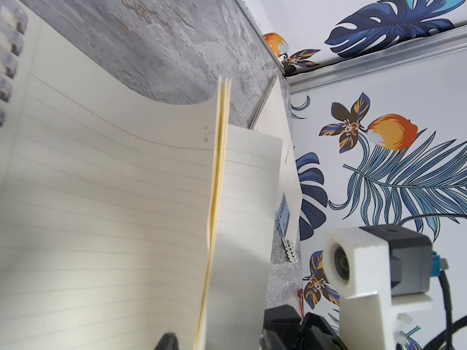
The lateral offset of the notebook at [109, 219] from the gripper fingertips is 62 millimeters to the left.
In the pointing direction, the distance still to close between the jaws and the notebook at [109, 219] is 59 millimeters.
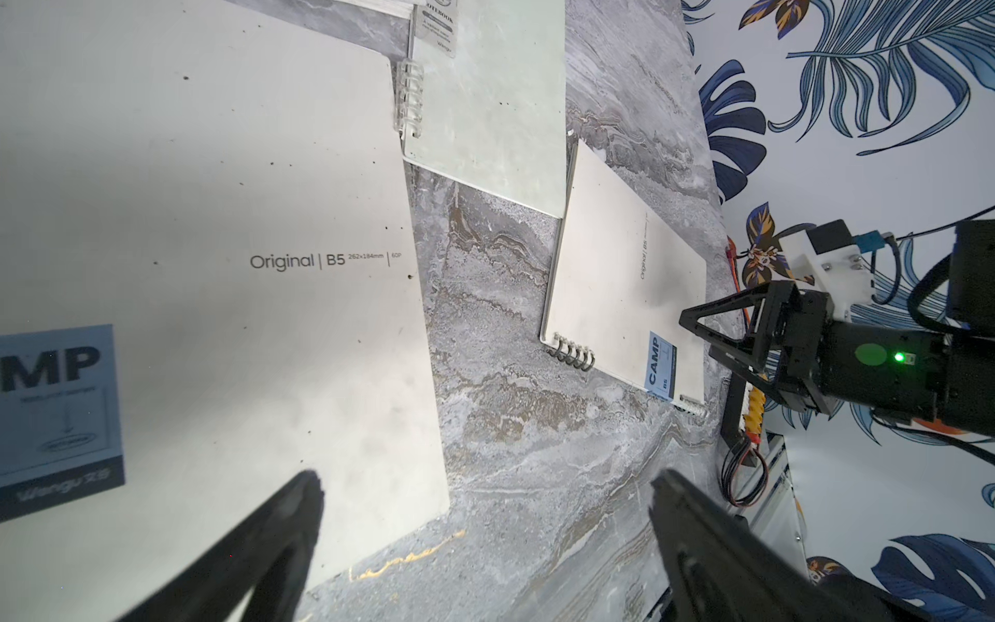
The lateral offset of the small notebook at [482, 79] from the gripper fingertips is 6 millimeters to the left.
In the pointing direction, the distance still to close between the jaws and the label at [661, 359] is 237 millimeters.
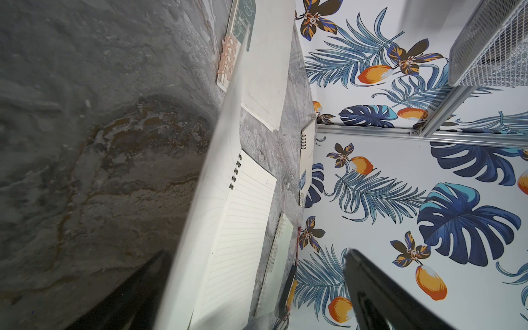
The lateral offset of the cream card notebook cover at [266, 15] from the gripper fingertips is 11 millimeters to the right.
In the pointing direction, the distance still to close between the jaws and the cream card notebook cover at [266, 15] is 287 millimeters.
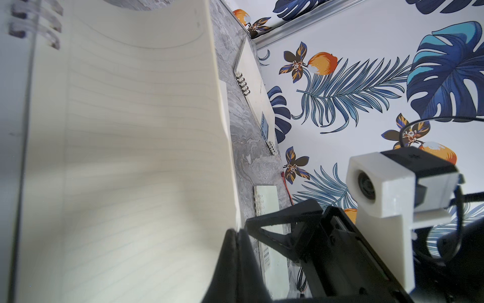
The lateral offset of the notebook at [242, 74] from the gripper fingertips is 9 millimeters to the right.
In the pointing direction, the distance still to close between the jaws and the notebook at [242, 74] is 316 millimeters.
